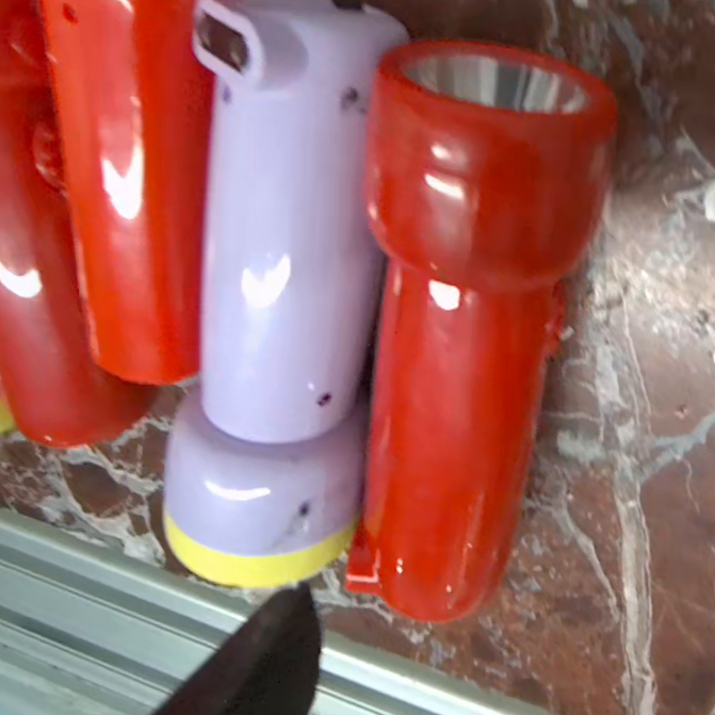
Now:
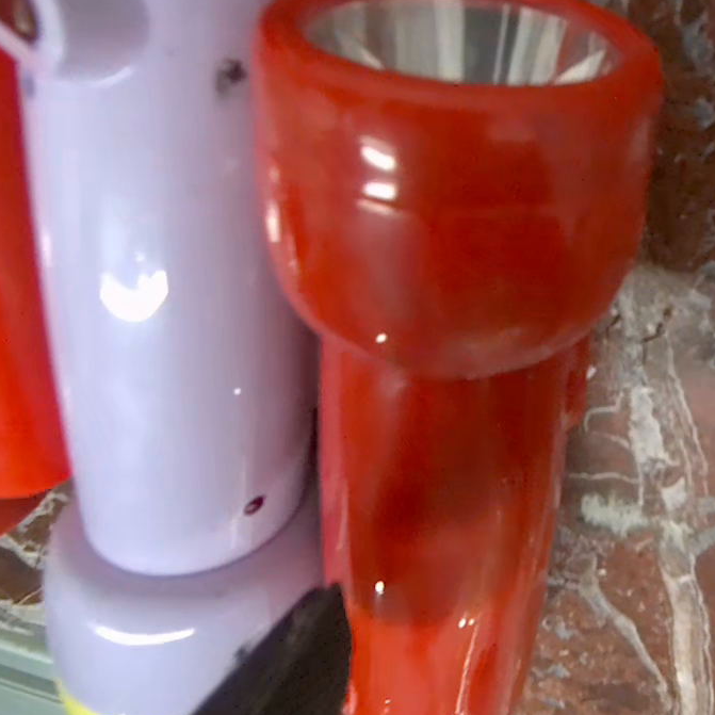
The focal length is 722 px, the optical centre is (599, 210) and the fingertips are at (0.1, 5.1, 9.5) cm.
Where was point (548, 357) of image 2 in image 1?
[539, 287]
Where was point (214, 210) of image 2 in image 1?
[331, 183]
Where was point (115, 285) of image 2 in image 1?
[259, 227]
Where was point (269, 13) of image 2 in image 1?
[382, 60]
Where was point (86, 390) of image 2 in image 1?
[227, 297]
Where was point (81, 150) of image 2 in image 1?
[255, 137]
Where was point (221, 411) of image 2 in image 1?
[314, 325]
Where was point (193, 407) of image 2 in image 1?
[297, 317]
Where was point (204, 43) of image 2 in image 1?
[338, 76]
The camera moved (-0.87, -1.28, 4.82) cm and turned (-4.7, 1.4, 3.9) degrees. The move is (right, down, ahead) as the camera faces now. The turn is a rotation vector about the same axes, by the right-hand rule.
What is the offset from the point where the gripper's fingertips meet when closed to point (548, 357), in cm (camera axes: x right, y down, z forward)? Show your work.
In image 1: (539, 287)
Lens distortion: small
With the camera's turn undone = (539, 287) rotated by (4.7, -1.4, -3.9) degrees = (525, 232)
Disparity in y = 232 - 357 = -125 px
Pixels from centre = 232 - 210 = 22 px
Depth = (focal length × move down - pixels from centre × move ahead) / disparity = (722 × (-1.28) - 22 × 4.82) / (-125) = (-924.16 - 106.04) / (-125) = -1030.2 / (-125) = 8.2 cm
Right of the camera = (x - centre x) × depth / focal length = (548 - 599) × 8.2 / 722 = -0.6 cm
Down from the camera = (y - centre y) × depth / focal length = (357 - 210) × 8.2 / 722 = 1.7 cm
Offset = (right, down, depth) - fingertips = (-0.6, 1.7, 8.2) - (0.1, 5.1, 9.5) = (-0.7, -3.4, -1.3) cm
Between the fingers? no
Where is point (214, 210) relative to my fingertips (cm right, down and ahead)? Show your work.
In image 1: (331, 183)
Lens distortion: small
With the camera's turn undone = (331, 183) rotated by (4.7, -1.4, -3.9) degrees = (306, 142)
Disparity in x = 306 - 214 = 92 px
Pixels from centre = 306 - 599 = -293 px
Depth = (focal length × move right - pixels from centre × move ahead) / disparity = (722 × (-0.87) - (-293) × 4.82) / 92 = (-628.14 - (-1412.26)) / 92 = 784.12 / 92 = 8.5 cm
Right of the camera = (x - centre x) × depth / focal length = (214 - 599) × 8.5 / 722 = -4.5 cm
Down from the camera = (y - centre y) × depth / focal length = (210 - 210) × 8.5 / 722 = 0.0 cm
Offset = (right, down, depth) - fingertips = (-4.5, 0.0, 8.5) - (0.1, 5.1, 9.5) = (-4.6, -5.1, -1.0) cm
Between the fingers? no
